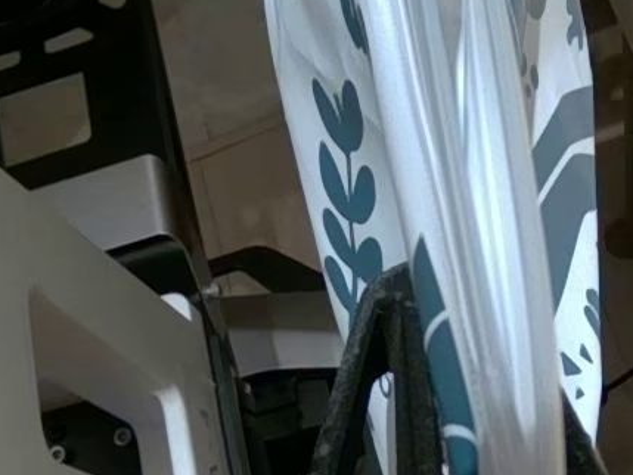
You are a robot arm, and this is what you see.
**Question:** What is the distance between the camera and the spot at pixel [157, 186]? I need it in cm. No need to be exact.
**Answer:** 55 centimetres

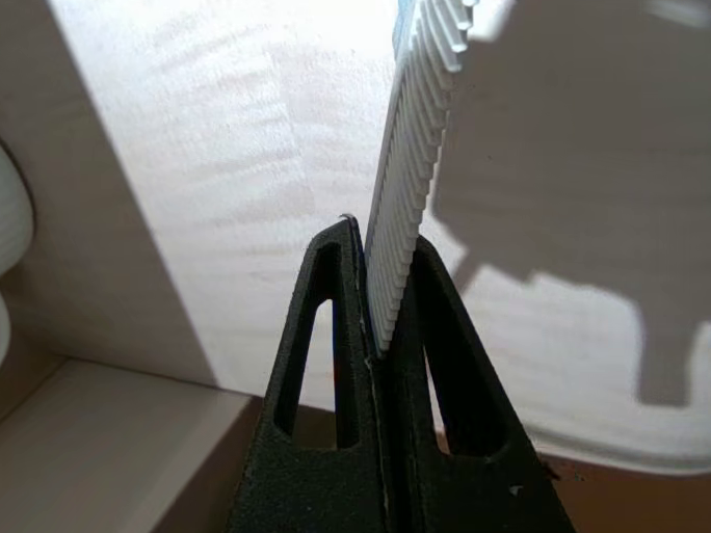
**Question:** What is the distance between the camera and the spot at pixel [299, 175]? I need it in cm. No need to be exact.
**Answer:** 21 centimetres

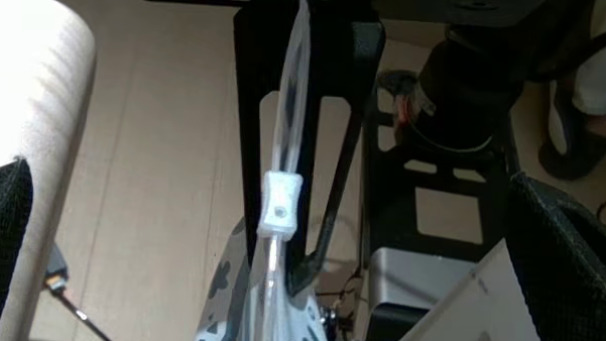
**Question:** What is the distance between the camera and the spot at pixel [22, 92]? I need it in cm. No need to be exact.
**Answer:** 34 centimetres

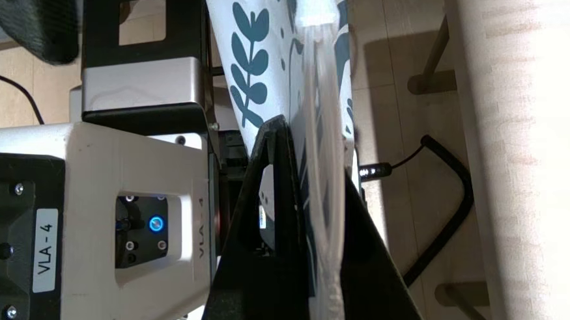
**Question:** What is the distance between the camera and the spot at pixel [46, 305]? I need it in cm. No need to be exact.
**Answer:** 20 centimetres

